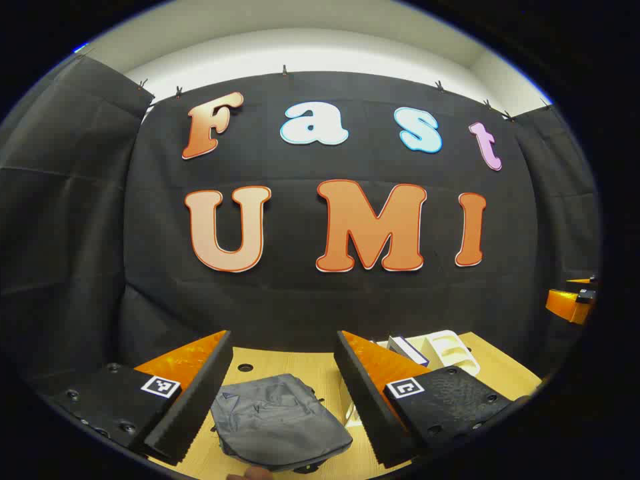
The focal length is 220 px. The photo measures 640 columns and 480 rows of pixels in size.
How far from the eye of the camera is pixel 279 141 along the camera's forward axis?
642 mm

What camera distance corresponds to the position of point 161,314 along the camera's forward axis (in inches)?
26.58

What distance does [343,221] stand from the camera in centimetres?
65.8

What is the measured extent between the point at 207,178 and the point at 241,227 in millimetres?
236

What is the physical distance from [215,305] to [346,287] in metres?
0.479

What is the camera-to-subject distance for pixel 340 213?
0.655 meters

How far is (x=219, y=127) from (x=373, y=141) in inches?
21.69

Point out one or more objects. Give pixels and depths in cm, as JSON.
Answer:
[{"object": "wooden table", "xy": [290, 363], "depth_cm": 67.7}, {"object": "book", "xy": [407, 348], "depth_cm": 45.2}]

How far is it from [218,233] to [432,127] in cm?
90.9

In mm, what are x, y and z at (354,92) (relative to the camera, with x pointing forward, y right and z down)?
(617, 163, -627)

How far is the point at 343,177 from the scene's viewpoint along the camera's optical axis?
652 mm

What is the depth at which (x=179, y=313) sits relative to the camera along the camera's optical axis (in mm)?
669

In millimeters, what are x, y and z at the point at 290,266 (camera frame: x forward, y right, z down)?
(671, -94, 96)

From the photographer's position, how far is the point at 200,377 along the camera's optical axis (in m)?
0.070

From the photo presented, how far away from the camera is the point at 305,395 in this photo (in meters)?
0.460
